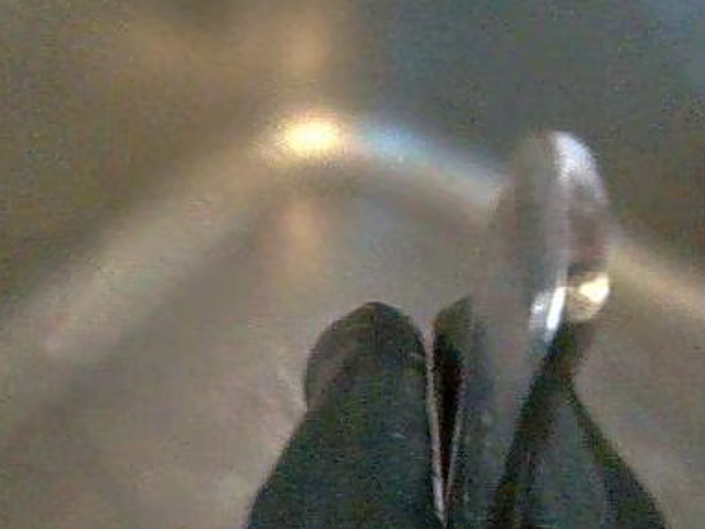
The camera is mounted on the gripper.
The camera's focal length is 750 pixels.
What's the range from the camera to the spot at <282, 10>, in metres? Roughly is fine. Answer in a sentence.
From the viewpoint of this photo, the spot at <282, 10> is 0.28m away.
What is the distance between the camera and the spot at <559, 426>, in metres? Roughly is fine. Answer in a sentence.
Along the camera's viewing axis, the spot at <559, 426> is 0.07m out.
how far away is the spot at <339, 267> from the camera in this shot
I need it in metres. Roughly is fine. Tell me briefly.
From the lens, the spot at <339, 267> is about 0.30m away.
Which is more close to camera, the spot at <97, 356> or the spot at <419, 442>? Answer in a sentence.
When the spot at <97, 356> and the spot at <419, 442> are compared by distance to the camera, the closer is the spot at <419, 442>.
